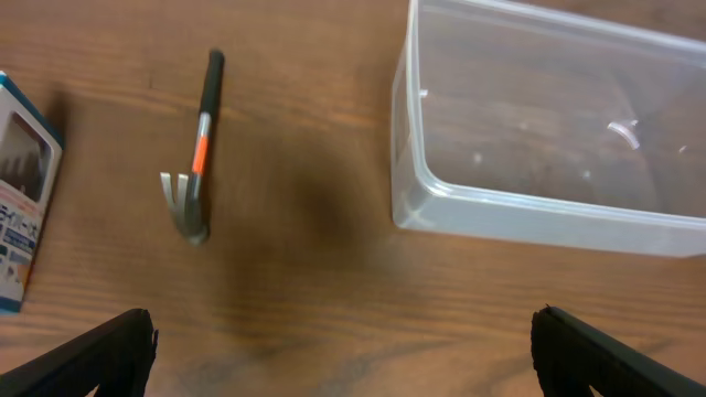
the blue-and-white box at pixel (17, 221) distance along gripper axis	12.8cm
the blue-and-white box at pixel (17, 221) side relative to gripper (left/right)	left
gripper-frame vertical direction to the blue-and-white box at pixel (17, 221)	down
